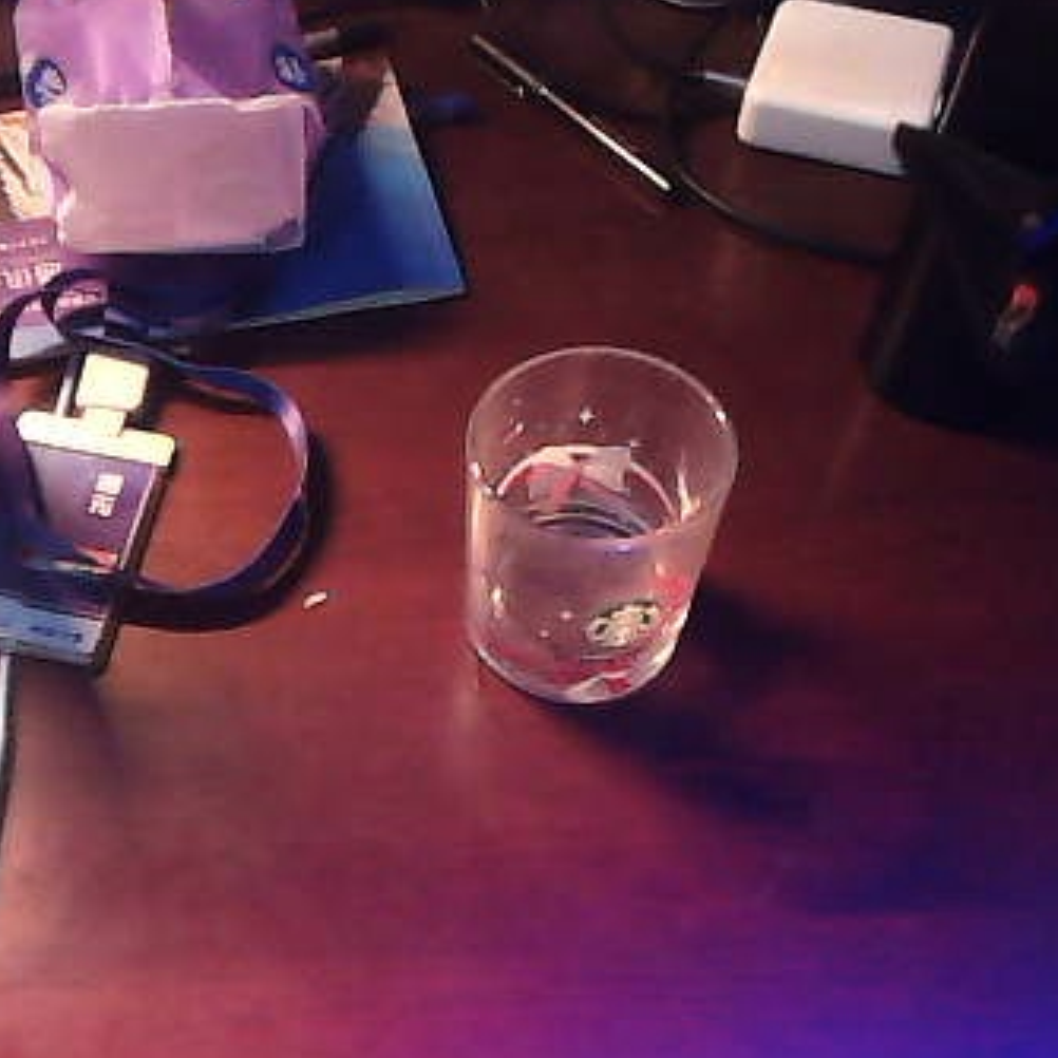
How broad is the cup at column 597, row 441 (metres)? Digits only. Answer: 0.071
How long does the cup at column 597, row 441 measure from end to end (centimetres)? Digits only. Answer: 11.4
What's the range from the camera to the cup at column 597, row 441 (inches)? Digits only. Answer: 17.9
